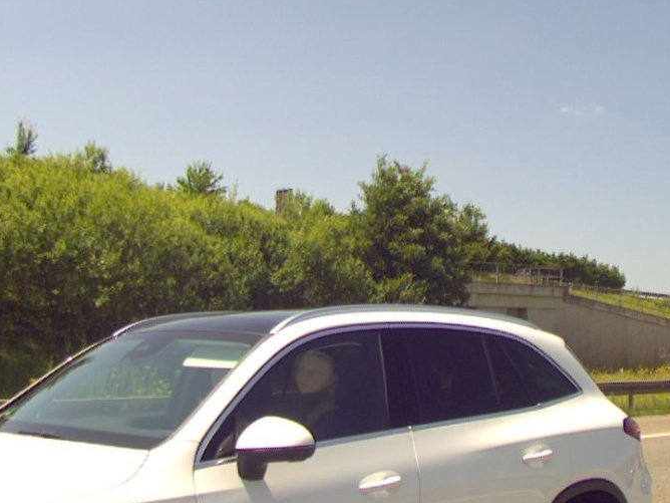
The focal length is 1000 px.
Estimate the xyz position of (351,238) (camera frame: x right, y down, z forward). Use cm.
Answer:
(47, -35, 2966)

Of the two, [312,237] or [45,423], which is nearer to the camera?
[45,423]

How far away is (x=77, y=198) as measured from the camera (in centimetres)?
2532

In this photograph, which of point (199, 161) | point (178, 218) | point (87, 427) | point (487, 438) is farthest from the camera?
point (199, 161)

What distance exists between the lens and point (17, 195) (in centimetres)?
2627

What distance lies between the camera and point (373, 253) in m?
31.7

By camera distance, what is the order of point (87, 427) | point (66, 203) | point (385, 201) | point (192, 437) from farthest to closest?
point (385, 201) > point (66, 203) > point (87, 427) > point (192, 437)

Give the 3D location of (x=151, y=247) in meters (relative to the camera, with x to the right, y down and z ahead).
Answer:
(-4.55, -0.08, 24.54)

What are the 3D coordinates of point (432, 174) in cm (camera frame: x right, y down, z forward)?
(323, -243, 3368)

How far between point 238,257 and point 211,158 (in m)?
49.1

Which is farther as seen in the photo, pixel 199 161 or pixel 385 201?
pixel 199 161

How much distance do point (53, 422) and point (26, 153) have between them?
30.1 metres

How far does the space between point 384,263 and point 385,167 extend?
120 inches

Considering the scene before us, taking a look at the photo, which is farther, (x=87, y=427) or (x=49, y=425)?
(x=49, y=425)

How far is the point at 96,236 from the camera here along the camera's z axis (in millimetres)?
24601

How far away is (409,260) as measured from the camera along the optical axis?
1244 inches

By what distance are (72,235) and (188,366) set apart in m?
20.0

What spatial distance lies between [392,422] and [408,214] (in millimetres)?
27956

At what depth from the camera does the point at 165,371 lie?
489cm

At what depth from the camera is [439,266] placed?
31.5 meters

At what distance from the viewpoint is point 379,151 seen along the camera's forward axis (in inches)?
1282

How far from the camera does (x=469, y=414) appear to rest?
422 centimetres

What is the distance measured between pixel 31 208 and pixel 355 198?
12.8 m
